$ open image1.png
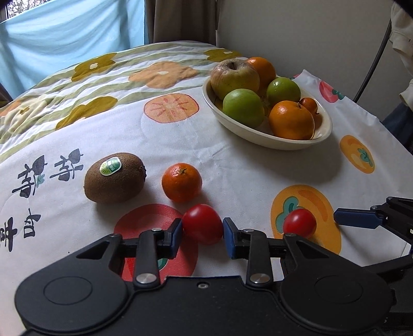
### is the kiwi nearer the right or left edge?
left

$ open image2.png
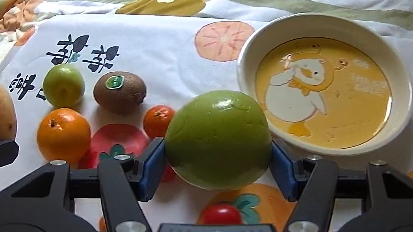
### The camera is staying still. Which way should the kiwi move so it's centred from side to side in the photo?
right

